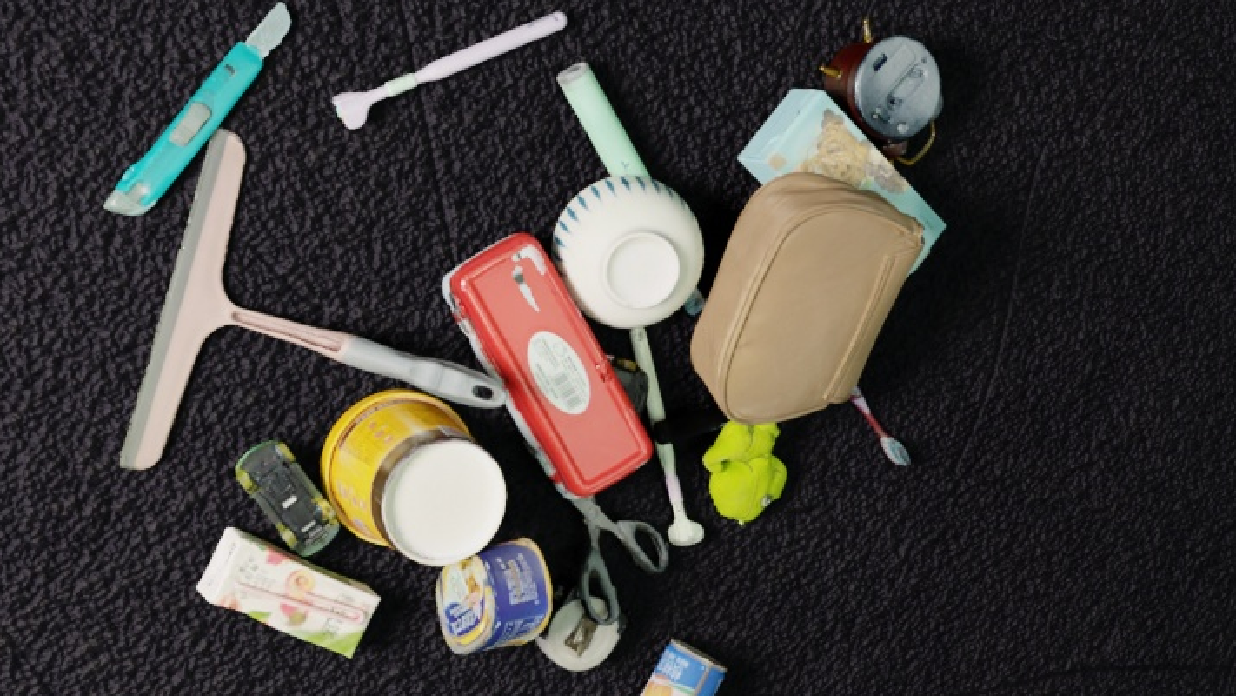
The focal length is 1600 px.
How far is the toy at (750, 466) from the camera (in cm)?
130.9
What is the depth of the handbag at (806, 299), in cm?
124.8
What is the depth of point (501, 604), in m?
1.163
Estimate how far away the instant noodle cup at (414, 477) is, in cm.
115.9
